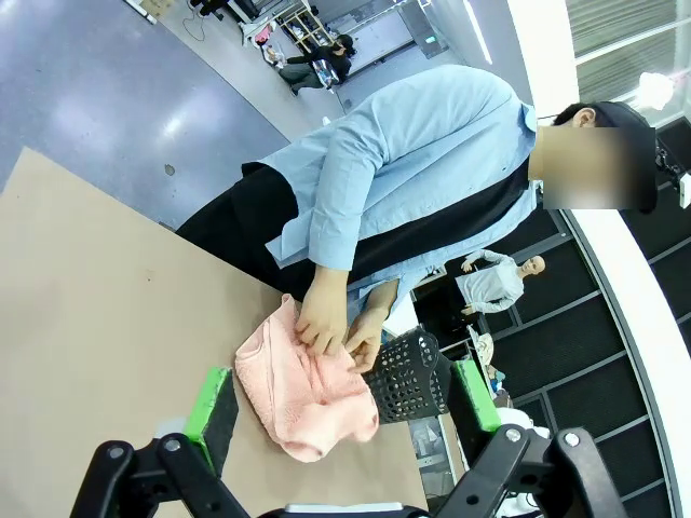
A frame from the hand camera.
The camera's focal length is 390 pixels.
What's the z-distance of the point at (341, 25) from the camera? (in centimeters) 458 cm.
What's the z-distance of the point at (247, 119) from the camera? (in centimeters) 308 cm.
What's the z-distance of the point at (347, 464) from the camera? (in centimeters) 78 cm.
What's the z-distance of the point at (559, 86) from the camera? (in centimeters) 357 cm.
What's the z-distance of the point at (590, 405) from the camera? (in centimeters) 374 cm.
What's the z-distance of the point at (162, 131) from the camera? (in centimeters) 201 cm.
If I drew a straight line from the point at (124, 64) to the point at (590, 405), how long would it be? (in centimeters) Approximately 539 cm.
